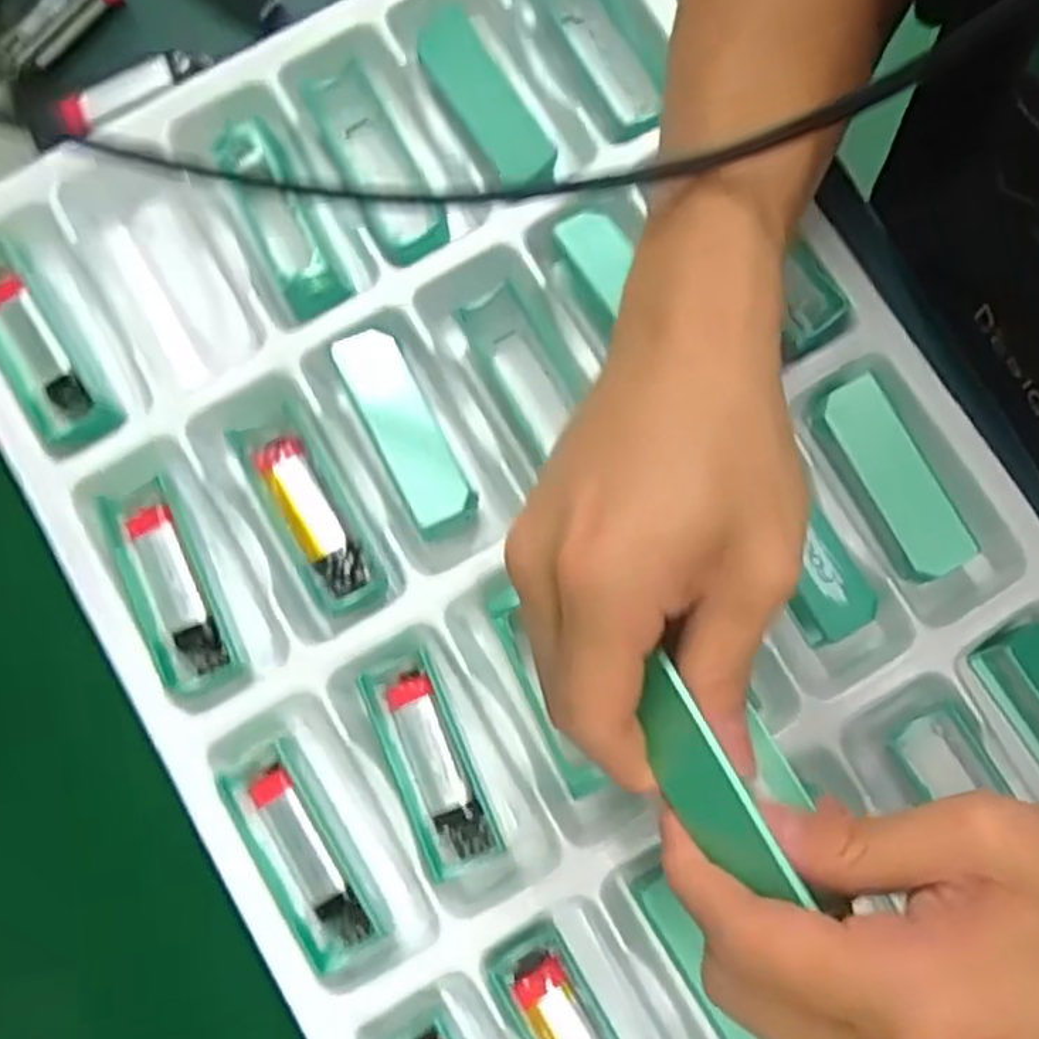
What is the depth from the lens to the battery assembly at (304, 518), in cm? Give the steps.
Edges: (270, 440), (355, 594)
True size across the view ~ 6.7 cm
Apparent size = sqrt((355 - 270)**2 + (594 - 440)**2) = 176 px
Focal length ~ 920 px
Distance from the camera = focal length * true size / apparent size = 920 * 6.7 / 176 = 35.0 cm
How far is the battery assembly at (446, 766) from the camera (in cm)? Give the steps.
Edges: (397, 674), (473, 859)
True size across the view ~ 7.3 cm
Apparent size = sqrt((473 - 397)**2 + (859 - 674)**2) = 200 px
Distance from the camera = focal length * true size / apparent size = 920 * 7.3 / 200 = 33.6 cm
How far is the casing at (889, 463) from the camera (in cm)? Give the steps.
Edges: (838, 382), (950, 574)
True size across the view ~ 8.3 cm
Apparent size = sqrt((950 - 838)**2 + (574 - 382)**2) = 222 px
Distance from the camera = focal length * true size / apparent size = 920 * 8.3 / 222 = 34.4 cm
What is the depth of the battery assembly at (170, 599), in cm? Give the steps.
Edges: (139, 505), (208, 674)
True size across the view ~ 6.8 cm
Apparent size = sqrt((208 - 139)**2 + (674 - 505)**2) = 183 px
Distance from the camera = focal length * true size / apparent size = 920 * 6.8 / 183 = 34.2 cm
